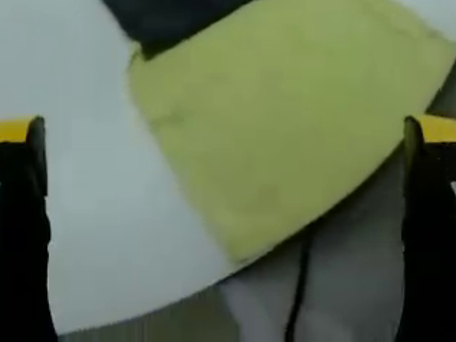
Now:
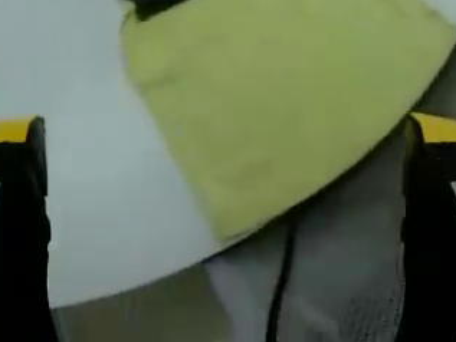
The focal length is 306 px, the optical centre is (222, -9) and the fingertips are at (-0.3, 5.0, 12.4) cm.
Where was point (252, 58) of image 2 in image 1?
[255, 91]
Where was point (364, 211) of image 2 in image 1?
[372, 228]
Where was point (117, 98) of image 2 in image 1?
[127, 135]
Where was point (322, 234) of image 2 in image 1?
[335, 250]
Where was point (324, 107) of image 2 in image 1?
[326, 134]
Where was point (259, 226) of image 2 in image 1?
[269, 248]
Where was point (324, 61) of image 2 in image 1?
[324, 89]
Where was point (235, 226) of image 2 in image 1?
[246, 249]
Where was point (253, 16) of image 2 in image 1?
[255, 50]
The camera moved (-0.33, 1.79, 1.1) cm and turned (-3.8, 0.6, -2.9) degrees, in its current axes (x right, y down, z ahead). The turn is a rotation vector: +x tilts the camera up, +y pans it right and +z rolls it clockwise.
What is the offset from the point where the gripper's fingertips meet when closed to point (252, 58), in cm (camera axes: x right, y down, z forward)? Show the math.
Same point in image 1: (255, 91)
Lens distortion: too large to triangulate
Estimated depth ≈ 29.4 cm
Right of the camera ≈ 2.9 cm
Down from the camera ≈ 6.6 cm
From the fingertips = (right, down, depth) - fingertips = (2.9, 6.6, 29.4) - (-0.3, 5.0, 12.4) = (3.2, 1.6, 17.0) cm
Between the fingers? no
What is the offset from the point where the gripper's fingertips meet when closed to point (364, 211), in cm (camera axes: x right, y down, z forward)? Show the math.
Same point in image 1: (372, 228)
Lens distortion: too large to triangulate
Estimated depth ≈ 19.0 cm
Right of the camera ≈ 12.2 cm
Down from the camera ≈ 19.0 cm
From the fingertips = (right, down, depth) - fingertips = (12.2, 19.0, 19.0) - (-0.3, 5.0, 12.4) = (12.5, 14.0, 6.6) cm
Between the fingers? no
